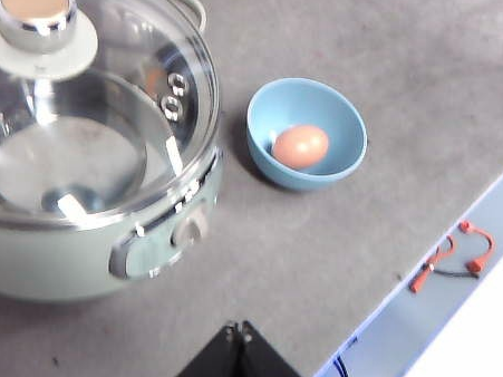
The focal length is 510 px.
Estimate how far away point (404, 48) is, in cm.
64.4
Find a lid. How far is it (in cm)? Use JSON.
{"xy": [8, 141], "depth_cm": 43.7}
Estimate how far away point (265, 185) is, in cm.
50.8
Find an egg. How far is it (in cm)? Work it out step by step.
Location: (300, 146)
Opposite edges: (272, 147), (328, 147)
Size in pixels = 328 - 272 = 56 px
Actual size ≈ 5.4 cm
Depth = focal length · actual size / size in pixels = 510 · 5.4 / 56 = 49.2 cm
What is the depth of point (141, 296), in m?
0.431
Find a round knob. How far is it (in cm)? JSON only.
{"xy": [35, 9], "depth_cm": 30.2}
